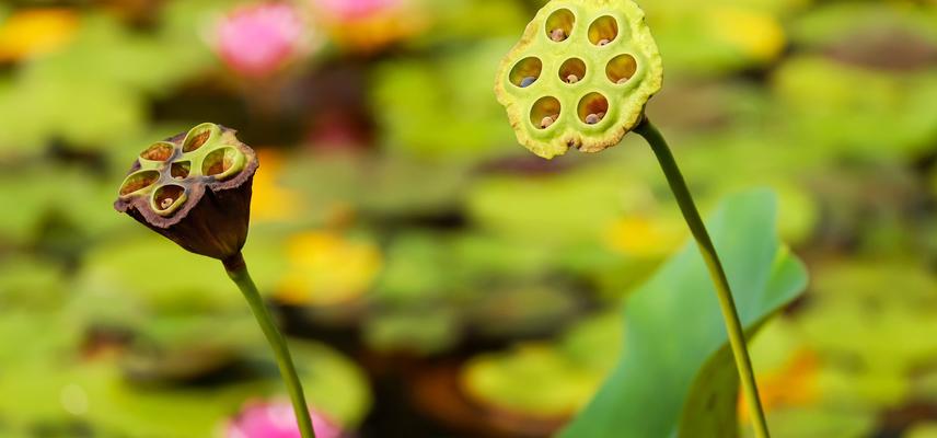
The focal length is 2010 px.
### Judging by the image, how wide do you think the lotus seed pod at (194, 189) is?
around 6.2 centimetres

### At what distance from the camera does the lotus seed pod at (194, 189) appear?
around 97.0 centimetres

